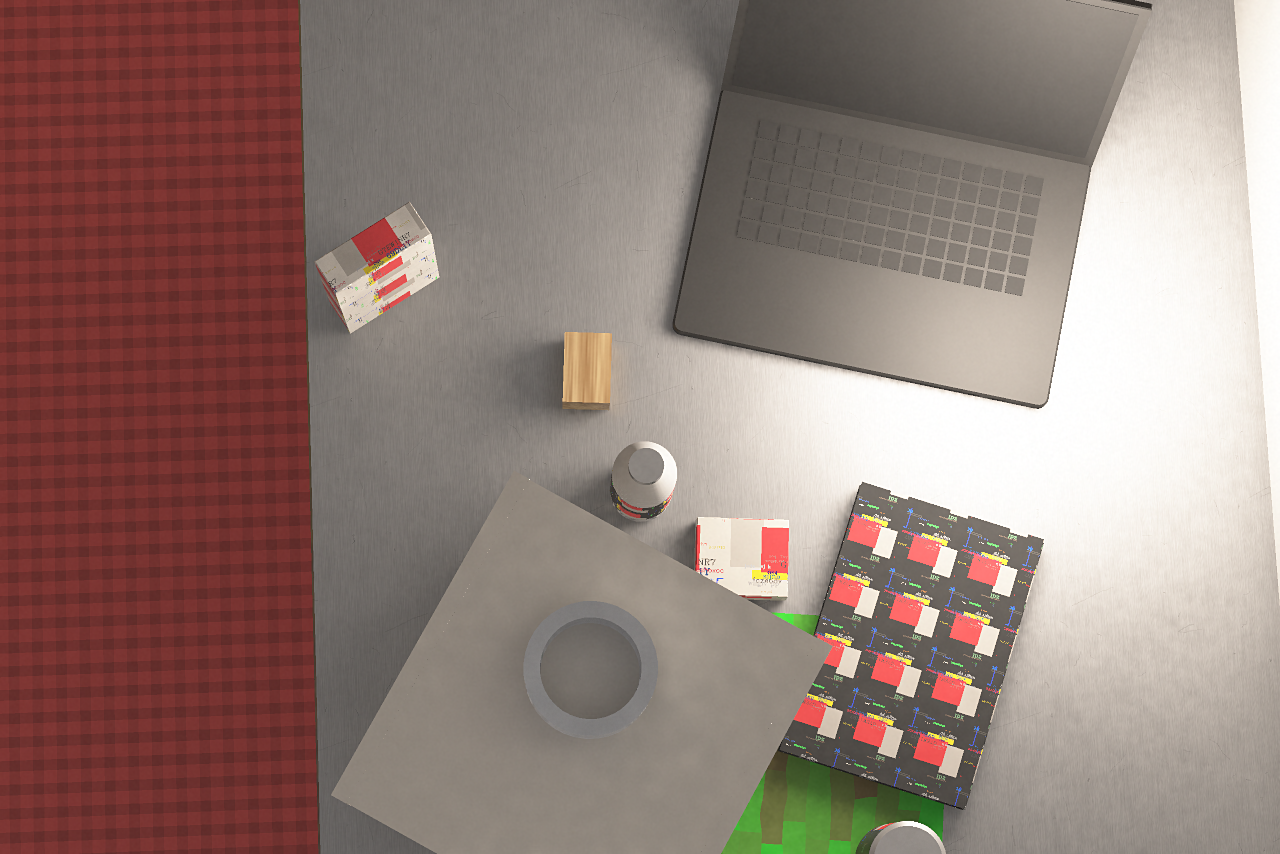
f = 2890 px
**Depth reading at the book @ [914, 645]? (Unit: meters) Tell me briefly.**
In this image, the depth of the book @ [914, 645] is roughly 2.55 metres.

**Does point [245, 692] or point [520, 114] sit farther from the camera? Tell me briefly.**
Comparing point [245, 692] with point [520, 114], the object at greater depth is point [245, 692].

**From where this photo was taken, how far away is the block @ [587, 371]? (Unit: meters) Tell me briefly.**
In this image, the depth of the block @ [587, 371] is roughly 2.56 metres.

**How distant is the book @ [914, 645] from the bottle @ [642, 481]? (Unit: meters) Tell me briefly.**
The estimated distance from the book @ [914, 645] to the bottle @ [642, 481] is 0.31 metres.

**Which of point [196, 771] and the bottle @ [642, 481] is the camera farther from? Tell me briefly.**
Of the pair point [196, 771] and the bottle @ [642, 481], the one farther out is point [196, 771].

**How far apart are the laptop @ [905, 184] and point [211, 846] in real space, point to point? (Unit: meters) Tell me briefly.**
Taking depth into account, the laptop @ [905, 184] and point [211, 846] are 1.18 metres apart.

